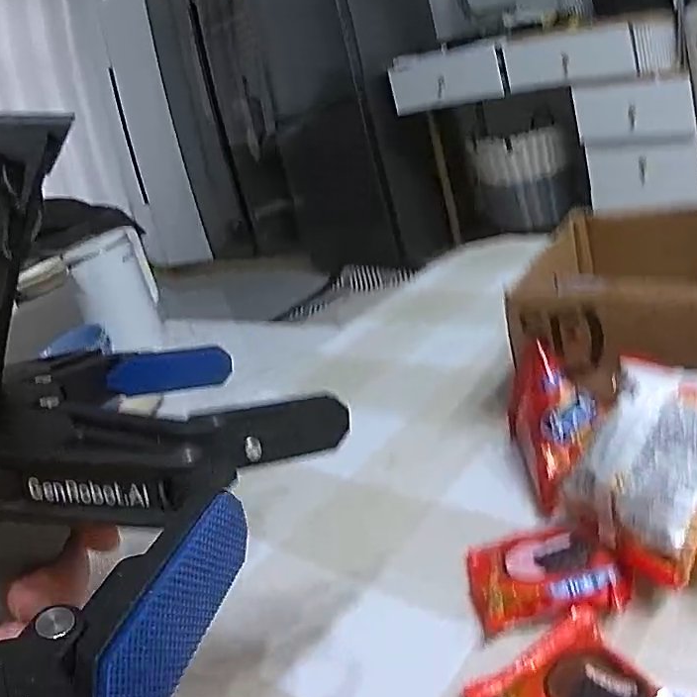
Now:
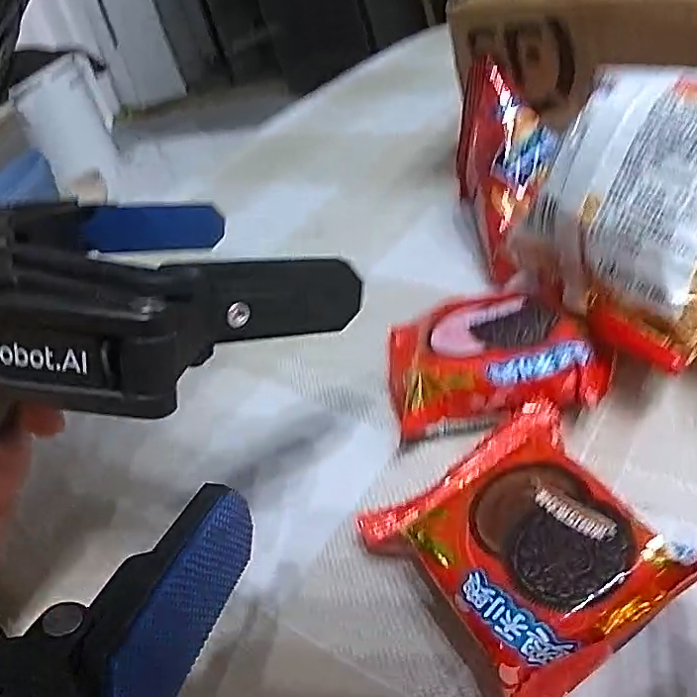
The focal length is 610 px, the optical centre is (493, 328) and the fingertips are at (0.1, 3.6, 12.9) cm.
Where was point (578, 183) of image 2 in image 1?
[611, 462]
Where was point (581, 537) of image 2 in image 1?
[615, 694]
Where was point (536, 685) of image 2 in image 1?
out of view
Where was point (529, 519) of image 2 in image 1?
[582, 684]
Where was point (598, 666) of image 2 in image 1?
out of view
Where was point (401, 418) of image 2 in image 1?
[483, 618]
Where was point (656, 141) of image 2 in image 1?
[664, 433]
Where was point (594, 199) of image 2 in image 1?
[621, 474]
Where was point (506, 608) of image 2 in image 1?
out of view
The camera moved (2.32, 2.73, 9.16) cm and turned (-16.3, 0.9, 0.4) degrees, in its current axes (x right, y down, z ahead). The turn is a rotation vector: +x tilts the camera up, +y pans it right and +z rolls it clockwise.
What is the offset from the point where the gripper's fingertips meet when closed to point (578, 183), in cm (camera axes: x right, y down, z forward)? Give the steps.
In image 1: (611, 462)
Lens distortion: too large to triangulate
Estimated depth ~ 18.0 cm
Right of the camera ~ 2.6 cm
Down from the camera ~ -4.4 cm
From the fingertips = (right, down, depth) - fingertips = (2.6, -4.4, 18.0) - (0.1, 3.6, 12.9) = (2.5, -8.0, 5.1) cm
Would the fingertips close on that exact spot? no
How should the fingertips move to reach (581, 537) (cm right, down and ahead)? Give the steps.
In image 1: (615, 694)
Lens distortion: too large to triangulate
Estimated depth ~ 14.2 cm
Right of the camera ~ 2.1 cm
Down from the camera ~ 5.1 cm
From the fingertips = (right, down, depth) - fingertips = (2.1, 5.1, 14.2) - (0.1, 3.6, 12.9) = (2.0, 1.5, 1.3) cm
Would the fingertips close on that exact spot? maybe
